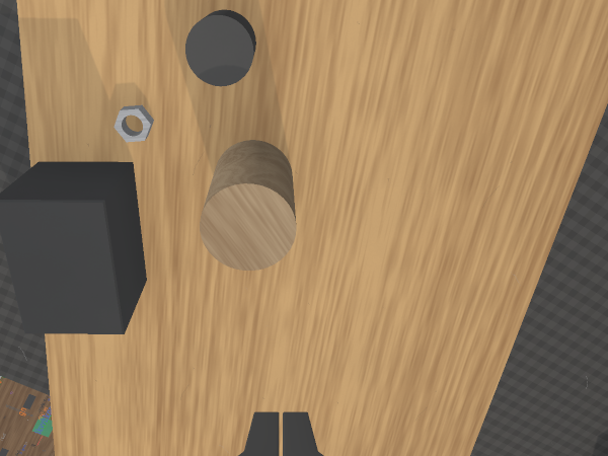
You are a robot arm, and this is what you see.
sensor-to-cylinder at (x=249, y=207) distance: 22.6 centimetres
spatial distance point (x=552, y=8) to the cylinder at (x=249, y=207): 17.0 centimetres
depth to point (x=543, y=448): 38.5 centimetres
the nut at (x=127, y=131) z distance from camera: 26.8 centimetres
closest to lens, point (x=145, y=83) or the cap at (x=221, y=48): the cap at (x=221, y=48)
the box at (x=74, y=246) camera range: 24.1 centimetres
